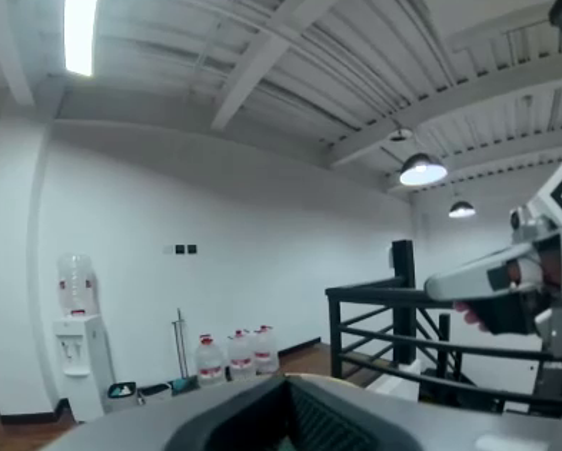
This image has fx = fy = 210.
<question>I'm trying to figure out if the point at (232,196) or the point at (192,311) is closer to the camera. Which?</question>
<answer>point at (192,311)</answer>
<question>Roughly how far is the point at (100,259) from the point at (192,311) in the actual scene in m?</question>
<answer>0.9</answer>
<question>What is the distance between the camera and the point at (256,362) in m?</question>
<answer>1.8</answer>
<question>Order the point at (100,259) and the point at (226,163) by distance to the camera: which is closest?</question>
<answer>point at (100,259)</answer>
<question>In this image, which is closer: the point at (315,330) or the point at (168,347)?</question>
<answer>point at (168,347)</answer>
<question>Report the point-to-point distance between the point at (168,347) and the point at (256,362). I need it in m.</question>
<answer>0.9</answer>
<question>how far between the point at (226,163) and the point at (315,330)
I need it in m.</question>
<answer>2.3</answer>
